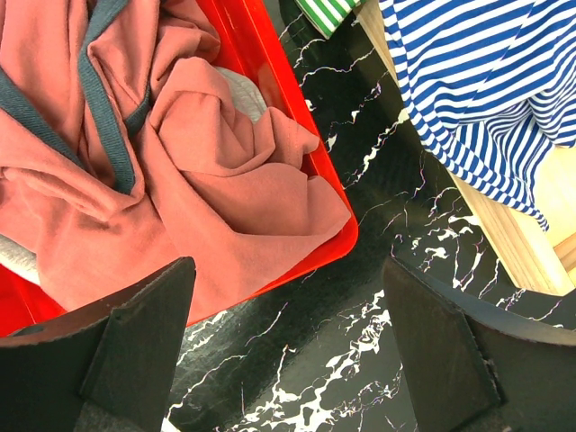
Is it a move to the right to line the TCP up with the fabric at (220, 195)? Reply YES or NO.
NO
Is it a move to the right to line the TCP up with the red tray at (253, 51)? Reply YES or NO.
NO
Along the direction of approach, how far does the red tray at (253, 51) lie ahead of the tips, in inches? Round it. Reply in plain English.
Along the tool axis, the red tray at (253, 51) sits beyond the tool tip by 8 inches.
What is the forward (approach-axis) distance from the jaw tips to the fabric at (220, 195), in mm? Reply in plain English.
The fabric at (220, 195) lies ahead of the gripper tips, along the gripper axis, by 58 millimetres.
